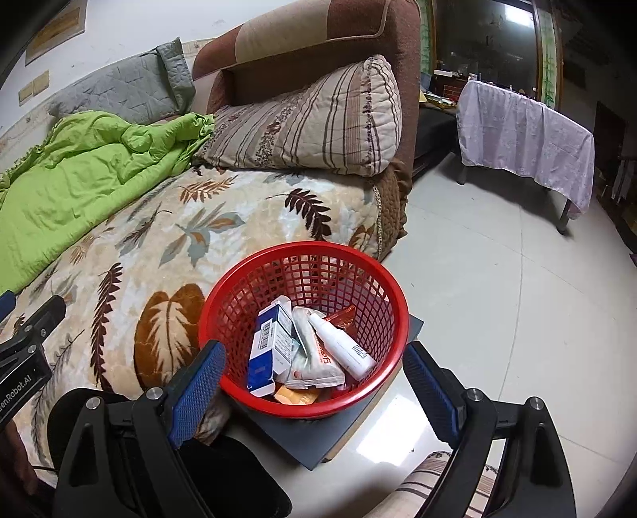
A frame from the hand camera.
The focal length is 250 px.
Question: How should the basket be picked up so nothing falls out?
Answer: Hold it by the rim and keep it level.

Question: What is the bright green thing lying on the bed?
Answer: It is a crumpled piece of fabric, like a blanket.

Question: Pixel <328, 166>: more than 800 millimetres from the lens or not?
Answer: No.

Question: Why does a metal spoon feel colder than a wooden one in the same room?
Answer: Metal conducts heat away from your hand faster than wood does.

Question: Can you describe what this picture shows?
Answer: A gripper reaches toward a basket of small packaged items beside a bed with leaf-patterned bedding, with a cloth-covered table farther back on a pale tiled floor.

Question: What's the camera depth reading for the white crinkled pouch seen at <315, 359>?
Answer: 267 millimetres.

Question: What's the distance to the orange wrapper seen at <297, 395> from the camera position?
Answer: 276 millimetres.

